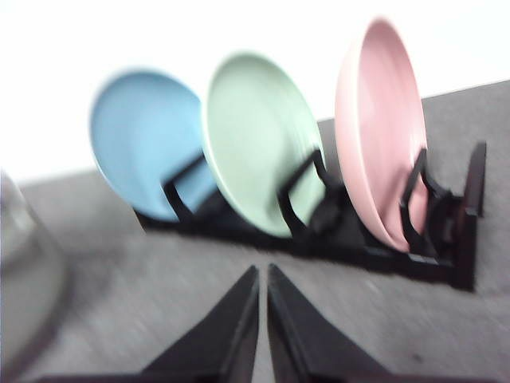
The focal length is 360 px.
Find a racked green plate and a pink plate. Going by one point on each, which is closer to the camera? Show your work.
Racked green plate: pixel (260, 140), depth ≈ 41.1 cm
Pink plate: pixel (379, 127), depth ≈ 35.7 cm
Compare the depths: 35.7 < 41.1
Closer to the camera: pink plate
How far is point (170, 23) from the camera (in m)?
0.66
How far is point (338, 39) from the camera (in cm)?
65.7
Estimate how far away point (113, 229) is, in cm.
51.7
